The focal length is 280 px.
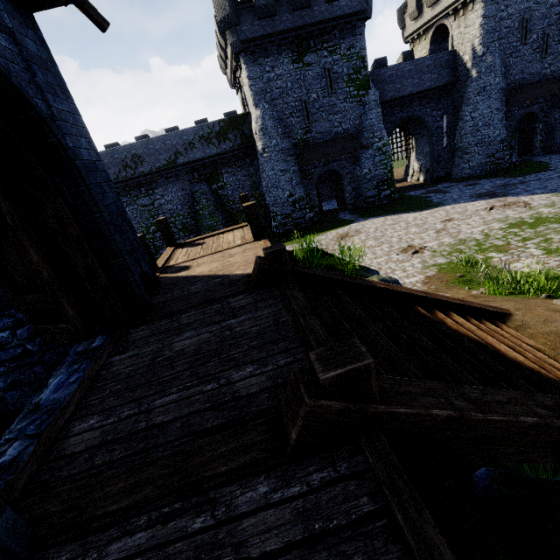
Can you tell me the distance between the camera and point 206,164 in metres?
25.6

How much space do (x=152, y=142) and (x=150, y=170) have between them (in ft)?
7.54

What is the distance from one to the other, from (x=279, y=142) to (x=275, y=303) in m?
22.1

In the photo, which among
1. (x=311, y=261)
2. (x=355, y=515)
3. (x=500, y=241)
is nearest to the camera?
(x=355, y=515)

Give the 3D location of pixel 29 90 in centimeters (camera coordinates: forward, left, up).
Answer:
(378, 338, 256)

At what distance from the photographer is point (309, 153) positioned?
23.6m

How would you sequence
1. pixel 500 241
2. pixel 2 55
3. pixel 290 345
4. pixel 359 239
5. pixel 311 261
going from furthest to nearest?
pixel 359 239 → pixel 500 241 → pixel 311 261 → pixel 2 55 → pixel 290 345

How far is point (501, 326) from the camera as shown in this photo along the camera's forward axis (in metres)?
5.43

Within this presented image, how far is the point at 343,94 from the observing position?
75.4 feet

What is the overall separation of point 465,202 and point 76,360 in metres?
22.7

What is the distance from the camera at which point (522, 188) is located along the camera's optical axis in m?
18.9

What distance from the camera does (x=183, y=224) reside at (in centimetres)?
2742

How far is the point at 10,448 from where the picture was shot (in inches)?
108

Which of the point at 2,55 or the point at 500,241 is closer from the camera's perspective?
the point at 2,55

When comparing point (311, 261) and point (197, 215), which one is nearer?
point (311, 261)

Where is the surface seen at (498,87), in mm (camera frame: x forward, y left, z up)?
(24344, -18981, 16698)

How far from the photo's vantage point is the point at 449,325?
4.73m

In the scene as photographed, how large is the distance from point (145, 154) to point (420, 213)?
2288 centimetres

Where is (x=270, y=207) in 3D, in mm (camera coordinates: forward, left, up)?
(25359, 832, 6538)

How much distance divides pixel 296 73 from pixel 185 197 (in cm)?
1399

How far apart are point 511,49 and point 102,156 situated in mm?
36083

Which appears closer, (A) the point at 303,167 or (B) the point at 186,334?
(B) the point at 186,334

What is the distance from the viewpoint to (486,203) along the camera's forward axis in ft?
58.2
